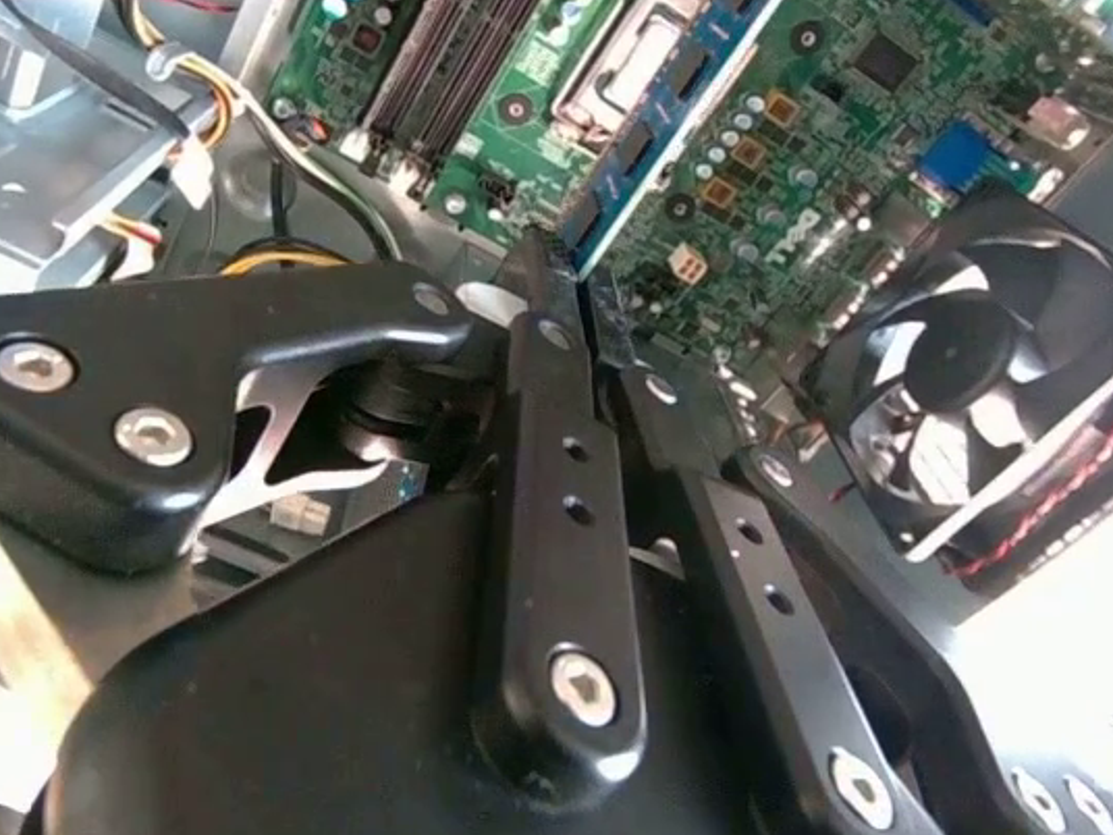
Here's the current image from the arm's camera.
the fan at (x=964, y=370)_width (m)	0.094
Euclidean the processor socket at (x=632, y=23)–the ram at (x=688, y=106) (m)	0.144
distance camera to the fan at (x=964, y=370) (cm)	23.5
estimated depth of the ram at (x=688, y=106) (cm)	15.3
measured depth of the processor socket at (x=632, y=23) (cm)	28.1
